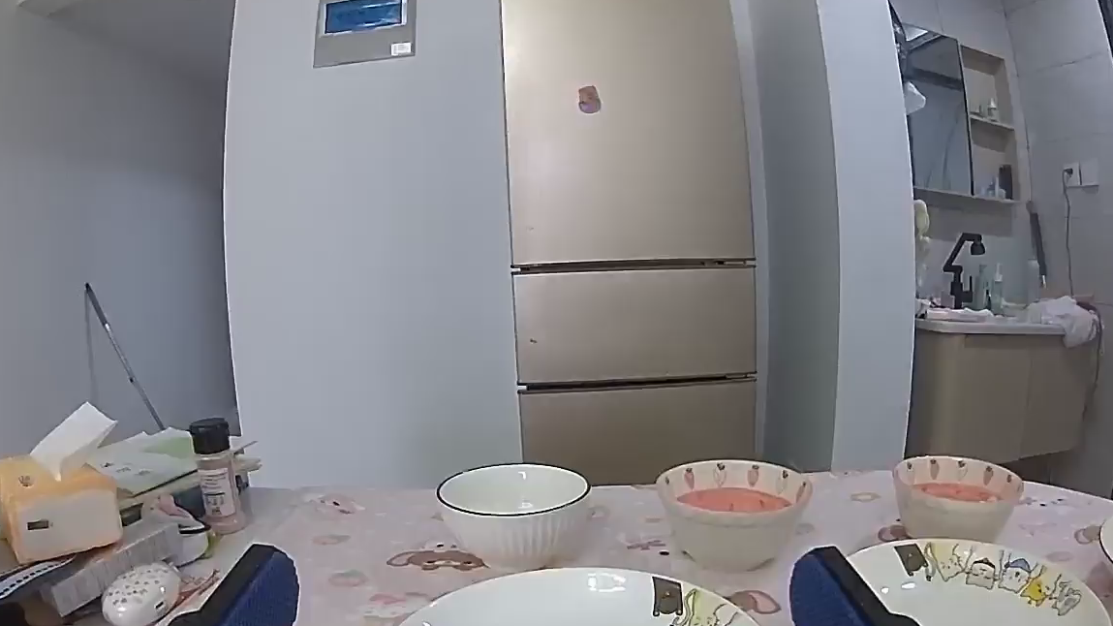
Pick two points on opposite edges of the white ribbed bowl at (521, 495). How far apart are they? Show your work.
Real size ≈ 10.6 cm
Opposite edges: (443, 516), (587, 516)
Size in the image = 587 − 443 = 144 px
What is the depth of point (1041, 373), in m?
1.337
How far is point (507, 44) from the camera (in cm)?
111.9
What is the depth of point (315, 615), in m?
0.370
